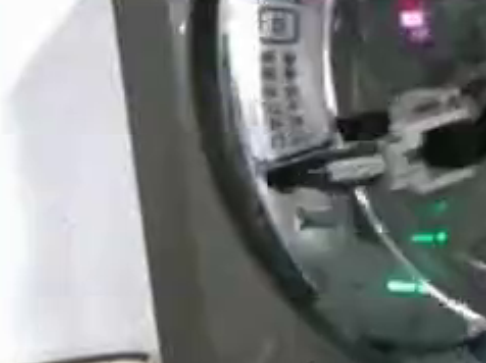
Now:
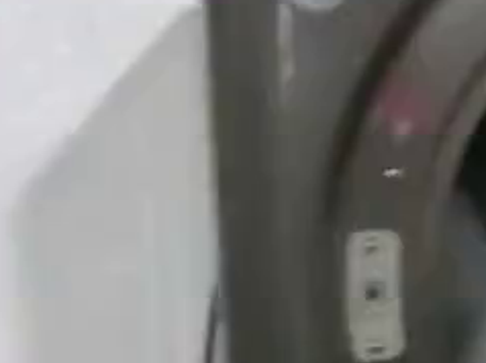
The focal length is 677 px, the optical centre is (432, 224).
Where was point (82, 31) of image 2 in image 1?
out of view
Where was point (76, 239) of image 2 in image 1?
[71, 119]
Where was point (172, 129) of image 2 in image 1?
hidden
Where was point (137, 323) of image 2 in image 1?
[133, 194]
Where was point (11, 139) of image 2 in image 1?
[3, 28]
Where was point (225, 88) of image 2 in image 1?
out of view
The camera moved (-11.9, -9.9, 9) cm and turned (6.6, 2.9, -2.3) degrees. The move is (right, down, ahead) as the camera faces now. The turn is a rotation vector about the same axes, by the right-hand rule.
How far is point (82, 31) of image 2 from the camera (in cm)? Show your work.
Match in image 1: out of view, so can't triangulate
Estimated depth ≈ 104.3 cm
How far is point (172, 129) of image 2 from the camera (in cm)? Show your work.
Match in image 1: hidden, so can't triangulate
Estimated depth ≈ 109.3 cm
